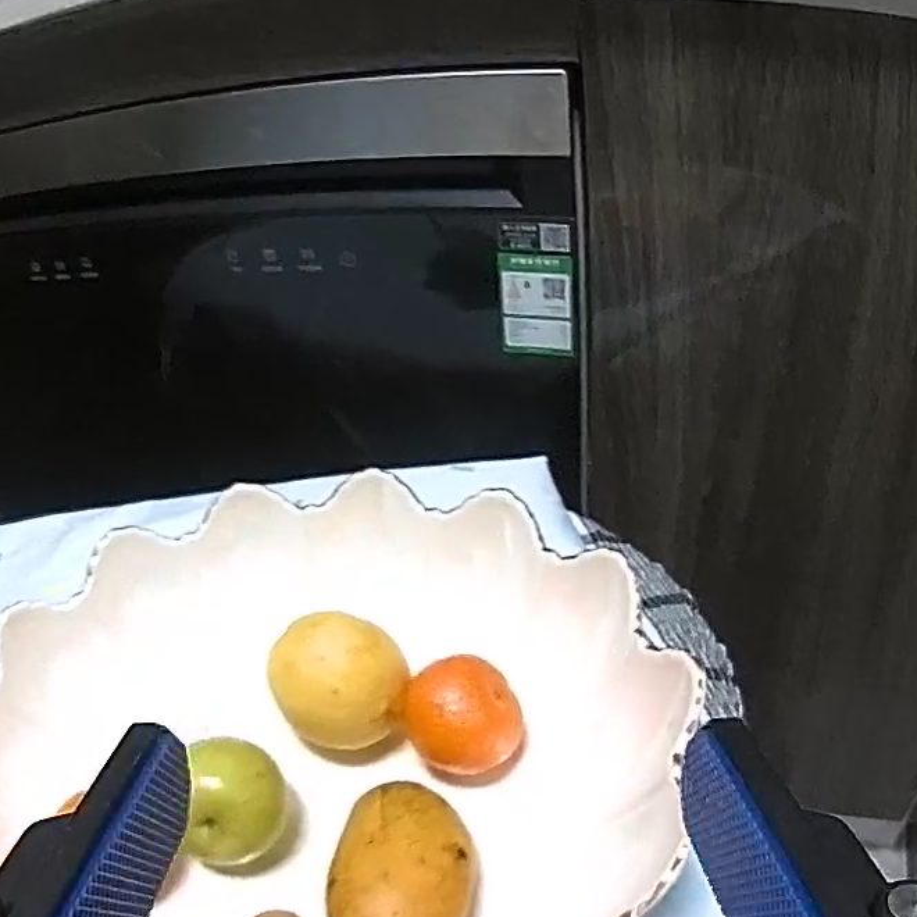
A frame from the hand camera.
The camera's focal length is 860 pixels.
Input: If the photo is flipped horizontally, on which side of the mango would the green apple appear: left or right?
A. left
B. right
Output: B
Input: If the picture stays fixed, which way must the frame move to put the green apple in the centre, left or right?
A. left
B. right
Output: A
